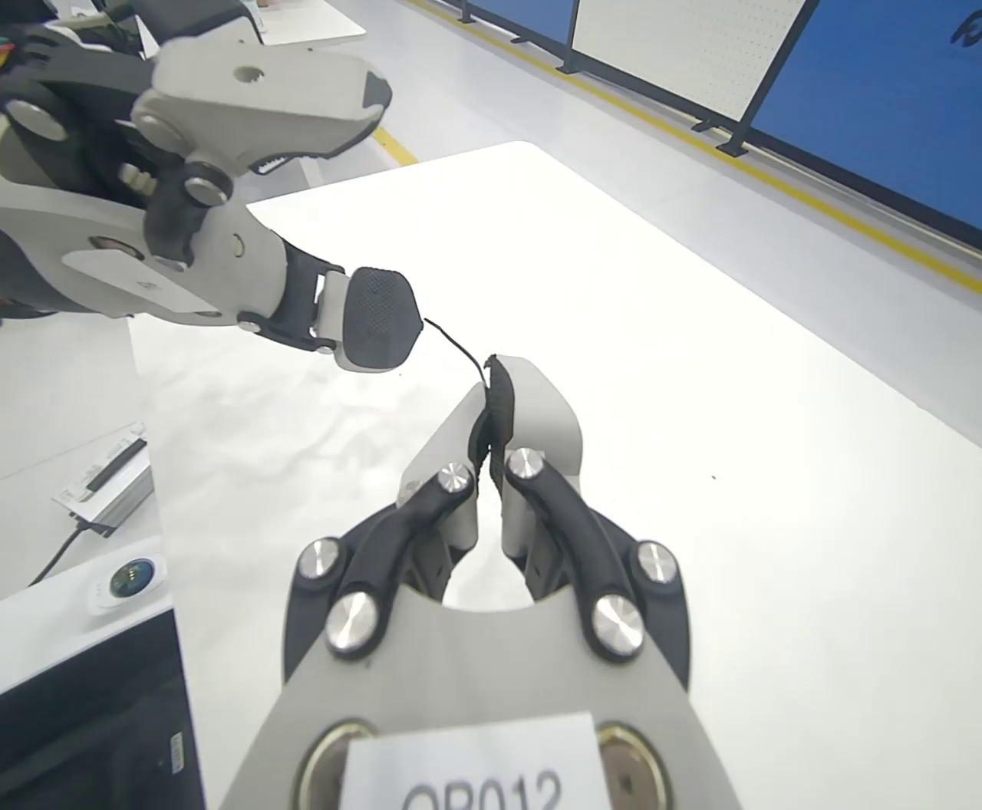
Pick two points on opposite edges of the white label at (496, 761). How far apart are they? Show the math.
Real size: about 3.2 cm
Opposite edges: (345, 761), (601, 761)
Size in the image = 601 - 345 = 256 px
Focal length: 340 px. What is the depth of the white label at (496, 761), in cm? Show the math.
Depth = focal length * real size / size in the image = 340 * 3.2 / 256 = 4.2 cm
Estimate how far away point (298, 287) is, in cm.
16.8
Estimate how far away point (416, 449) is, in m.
0.27
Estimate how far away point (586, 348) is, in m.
0.33
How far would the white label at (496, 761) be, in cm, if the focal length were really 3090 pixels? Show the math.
Depth = focal length * real size / size in the image = 3090 * 3.2 / 256 = 38.6 cm
